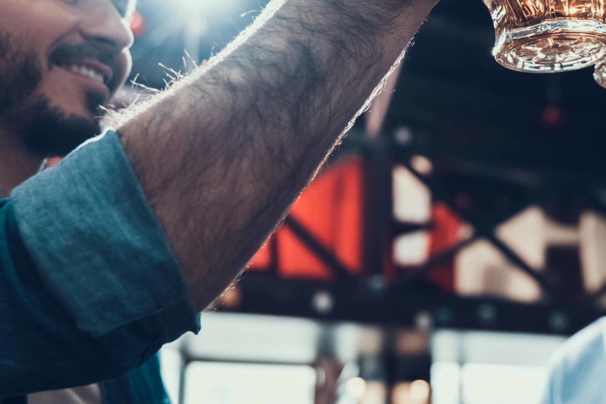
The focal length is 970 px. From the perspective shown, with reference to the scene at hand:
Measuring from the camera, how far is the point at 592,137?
9513 mm

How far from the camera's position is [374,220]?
8.47 m

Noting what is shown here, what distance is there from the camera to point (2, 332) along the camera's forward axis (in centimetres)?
75

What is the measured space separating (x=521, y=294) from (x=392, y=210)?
1.92 m

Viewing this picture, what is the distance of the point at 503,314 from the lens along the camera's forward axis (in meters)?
8.81

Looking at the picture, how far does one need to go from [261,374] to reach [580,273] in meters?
3.65

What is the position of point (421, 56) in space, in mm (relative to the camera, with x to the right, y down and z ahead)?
(1009, -1243, 8175)

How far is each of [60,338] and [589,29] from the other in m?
0.53

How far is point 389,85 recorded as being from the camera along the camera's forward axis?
23.3 ft

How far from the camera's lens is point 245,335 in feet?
29.1

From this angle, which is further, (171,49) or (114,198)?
(171,49)

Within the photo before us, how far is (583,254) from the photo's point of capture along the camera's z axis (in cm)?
1023

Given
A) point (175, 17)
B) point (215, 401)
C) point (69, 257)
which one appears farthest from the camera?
point (215, 401)

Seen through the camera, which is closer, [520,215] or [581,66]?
[581,66]

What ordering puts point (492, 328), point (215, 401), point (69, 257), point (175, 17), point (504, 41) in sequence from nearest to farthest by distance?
point (69, 257) < point (504, 41) < point (175, 17) < point (492, 328) < point (215, 401)

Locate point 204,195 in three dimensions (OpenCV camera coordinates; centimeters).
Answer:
(-7, -1, 73)

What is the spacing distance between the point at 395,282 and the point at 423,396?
270 cm

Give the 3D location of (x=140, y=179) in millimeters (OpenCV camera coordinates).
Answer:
(-117, -18, 736)

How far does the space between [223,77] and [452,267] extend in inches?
344

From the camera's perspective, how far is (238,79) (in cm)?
76

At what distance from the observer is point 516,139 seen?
9.05 metres

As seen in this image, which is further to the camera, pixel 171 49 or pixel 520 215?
pixel 520 215

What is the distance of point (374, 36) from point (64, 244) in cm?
29
